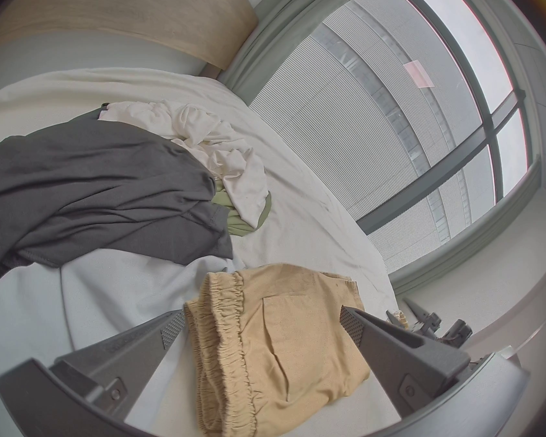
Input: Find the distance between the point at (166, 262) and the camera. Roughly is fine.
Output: 13 cm
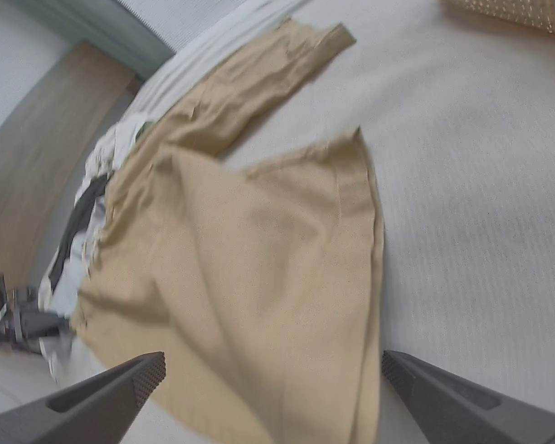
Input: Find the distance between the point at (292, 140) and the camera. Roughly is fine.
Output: 18 cm
